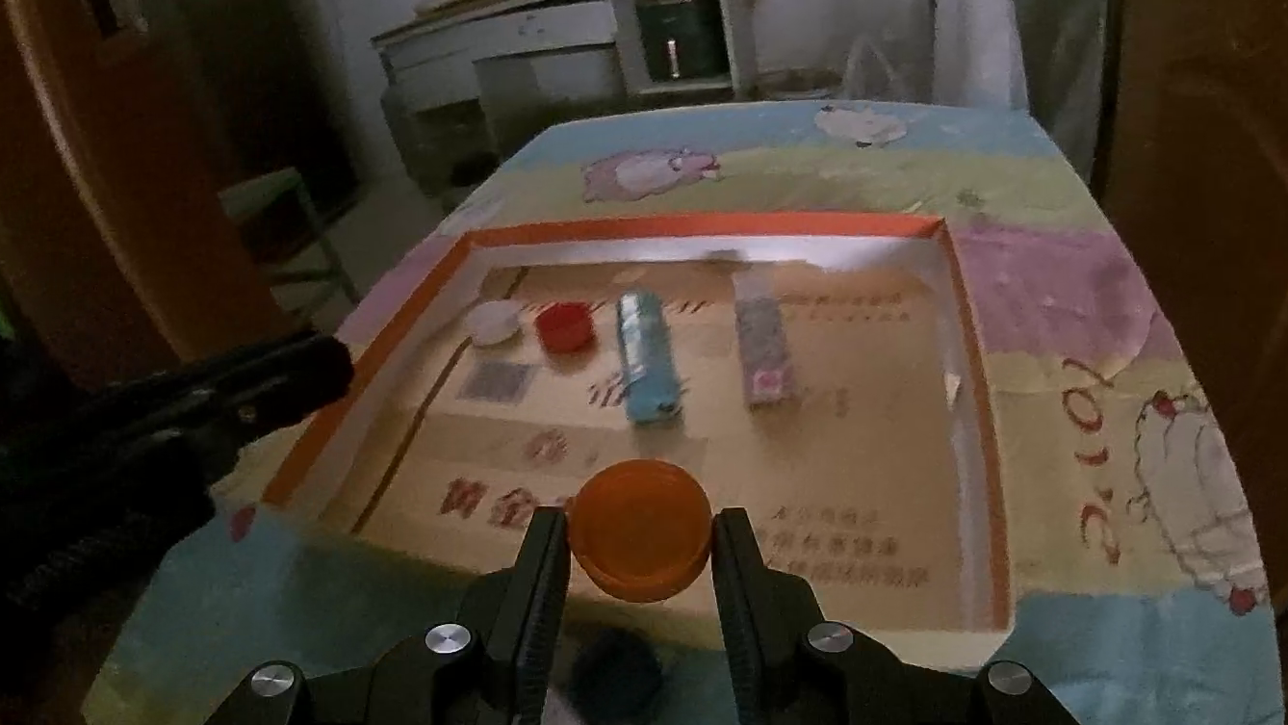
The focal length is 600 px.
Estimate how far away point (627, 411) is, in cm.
25.6
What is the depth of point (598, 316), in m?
0.32
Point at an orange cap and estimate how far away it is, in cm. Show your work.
Pixel: (642, 517)
Edges: (640, 458), (640, 602)
Size in pixels = 602 − 458 = 144 px
Actual size ≈ 3.1 cm
Distance from the camera = focal length × actual size / size in pixels = 600 × 3.1 / 144 = 12.9 cm
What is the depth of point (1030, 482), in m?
0.20
